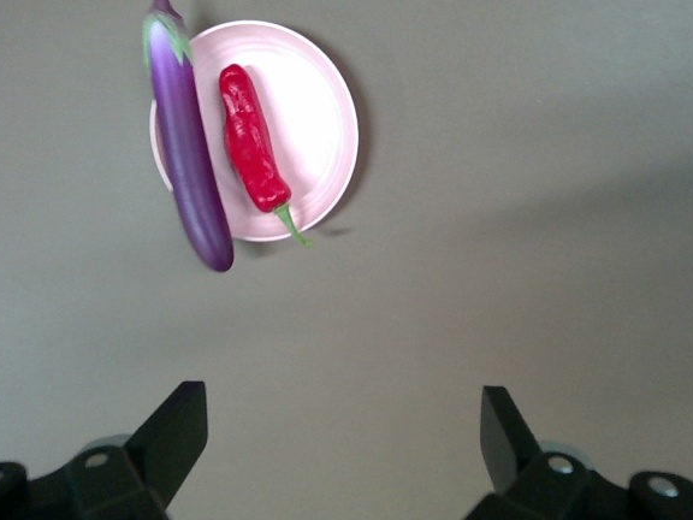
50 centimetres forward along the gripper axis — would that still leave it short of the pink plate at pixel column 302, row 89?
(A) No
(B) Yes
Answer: (A) No
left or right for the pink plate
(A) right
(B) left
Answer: (B) left
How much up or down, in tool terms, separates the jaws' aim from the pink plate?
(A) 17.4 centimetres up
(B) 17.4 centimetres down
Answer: (A) 17.4 centimetres up
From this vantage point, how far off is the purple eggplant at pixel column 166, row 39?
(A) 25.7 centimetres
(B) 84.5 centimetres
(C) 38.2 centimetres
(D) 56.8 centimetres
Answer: (C) 38.2 centimetres
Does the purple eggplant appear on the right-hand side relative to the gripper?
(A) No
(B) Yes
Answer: (A) No
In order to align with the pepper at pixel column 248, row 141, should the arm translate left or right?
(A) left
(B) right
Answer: (A) left
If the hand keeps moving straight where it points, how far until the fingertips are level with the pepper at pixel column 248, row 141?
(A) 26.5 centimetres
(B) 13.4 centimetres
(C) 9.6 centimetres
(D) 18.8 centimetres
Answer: (A) 26.5 centimetres
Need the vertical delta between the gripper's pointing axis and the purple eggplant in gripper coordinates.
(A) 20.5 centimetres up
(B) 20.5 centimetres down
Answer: (A) 20.5 centimetres up
